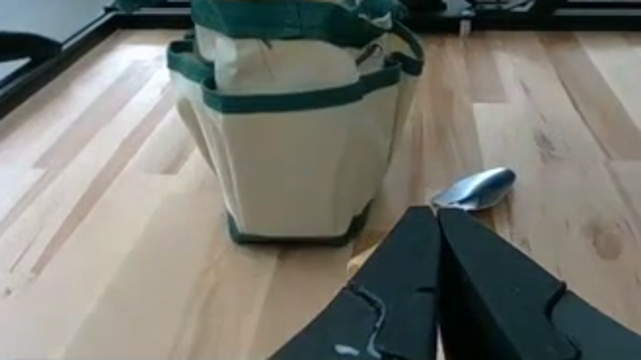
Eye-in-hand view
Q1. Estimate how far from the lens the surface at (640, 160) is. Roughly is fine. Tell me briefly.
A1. It's about 45 cm away.

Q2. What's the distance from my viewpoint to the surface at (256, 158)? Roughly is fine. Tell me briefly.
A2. The camera is 35 cm from the surface at (256, 158).

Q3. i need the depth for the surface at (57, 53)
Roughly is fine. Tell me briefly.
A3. Around 66 cm.

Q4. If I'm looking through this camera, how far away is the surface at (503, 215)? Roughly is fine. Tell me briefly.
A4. Around 41 cm.

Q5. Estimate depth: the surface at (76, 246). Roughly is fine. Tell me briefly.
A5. It's 41 cm away.

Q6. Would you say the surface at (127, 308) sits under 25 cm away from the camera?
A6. No.

